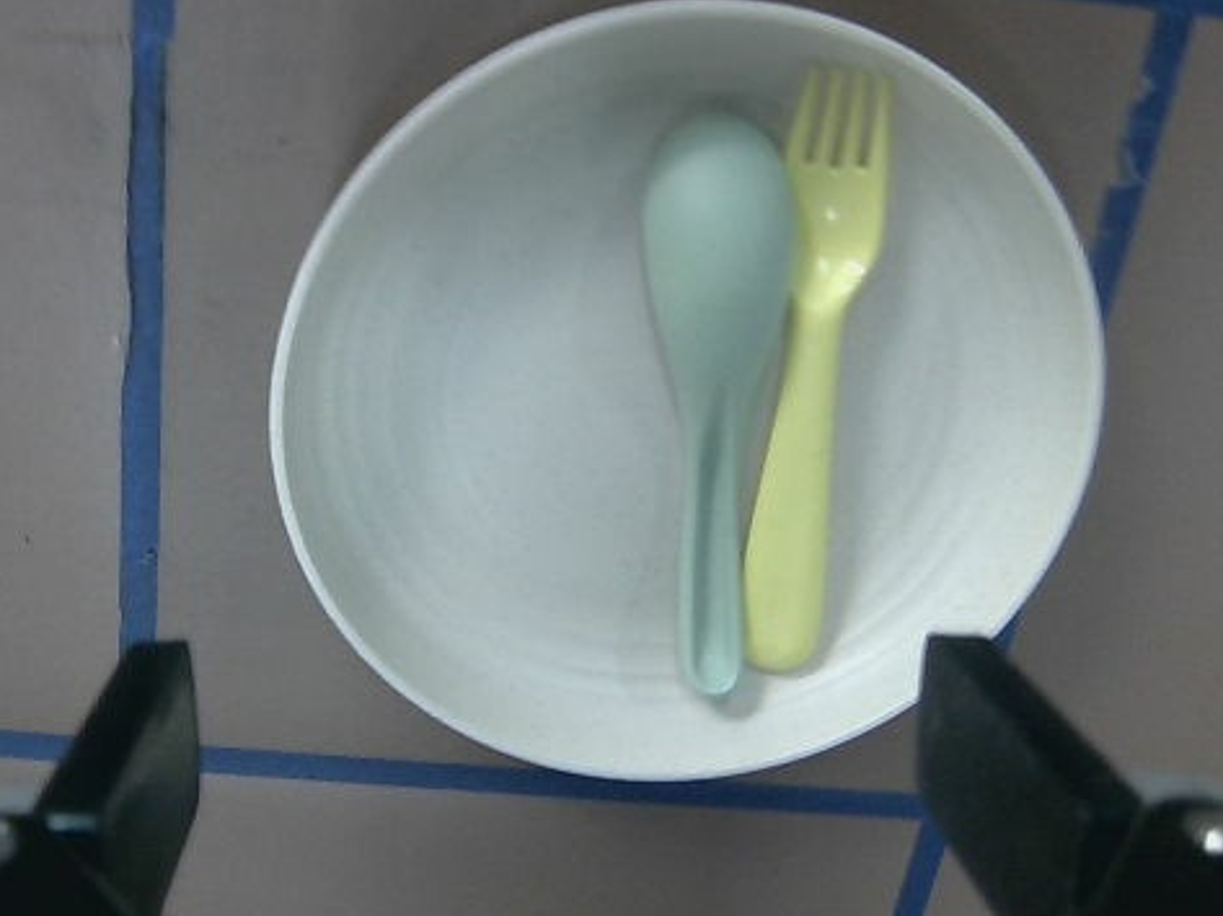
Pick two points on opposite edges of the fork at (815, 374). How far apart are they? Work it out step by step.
Real size ≈ 15.4 cm
Opposite edges: (786, 668), (846, 68)
Size in the image = √((846 - 786)² + (668 - 68)²) = 603 px
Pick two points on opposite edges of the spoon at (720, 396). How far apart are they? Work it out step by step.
Real size ≈ 15.1 cm
Opposite edges: (720, 112), (720, 694)
Size in the image = 694 - 112 = 582 px
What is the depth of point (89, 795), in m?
0.109
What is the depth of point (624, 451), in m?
0.319
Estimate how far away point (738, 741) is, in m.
0.327
